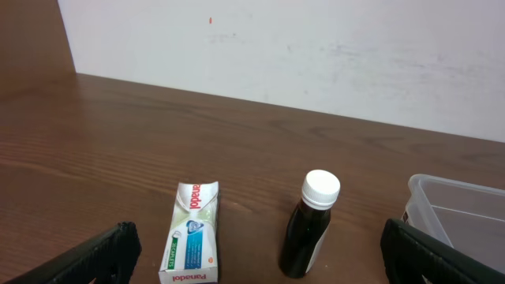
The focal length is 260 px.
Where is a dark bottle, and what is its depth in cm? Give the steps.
Position in the image: (309, 221)
Edges: (291, 218), (326, 230)
Span in the image = sqrt((326 - 291)^2 + (230 - 218)^2) = 37 px
Physical span ≈ 3.2 cm
Depth = focal length * physical span / span in the image = 260 * 3.2 / 37 = 22.5 cm
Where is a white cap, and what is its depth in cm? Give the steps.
Position in the image: (321, 184)
Edges: (303, 184), (337, 195)
Span in the image = sqrt((337 - 303)^2 + (195 - 184)^2) = 36 px
Physical span ≈ 2.8 cm
Depth = focal length * physical span / span in the image = 260 * 2.8 / 36 = 20.2 cm
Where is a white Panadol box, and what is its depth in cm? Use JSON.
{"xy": [188, 267], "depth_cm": 22.4}
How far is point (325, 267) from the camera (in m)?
0.274
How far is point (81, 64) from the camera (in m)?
0.684
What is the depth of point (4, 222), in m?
0.279
